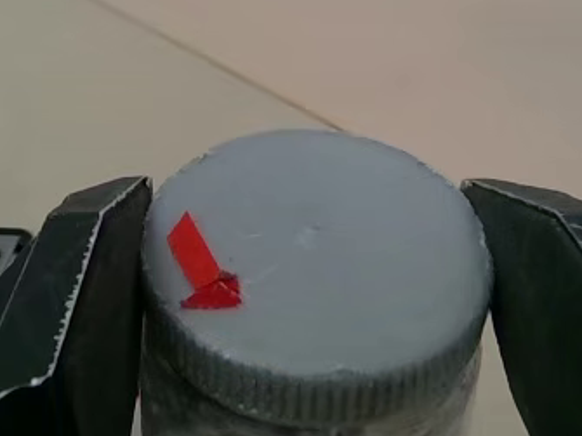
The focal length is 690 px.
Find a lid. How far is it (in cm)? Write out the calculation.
Location: (317, 268)
Edge pixels: (146, 286), (489, 267)
Span in the image = sqrt((489 - 146)^2 + (286 - 267)^2) = 344 px
Real span ≈ 4.3 cm
Depth = focal length * real span / span in the image = 690 * 4.3 / 344 = 8.6 cm
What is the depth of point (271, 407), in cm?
7.5
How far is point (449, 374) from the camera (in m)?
0.079
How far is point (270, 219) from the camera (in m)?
0.090
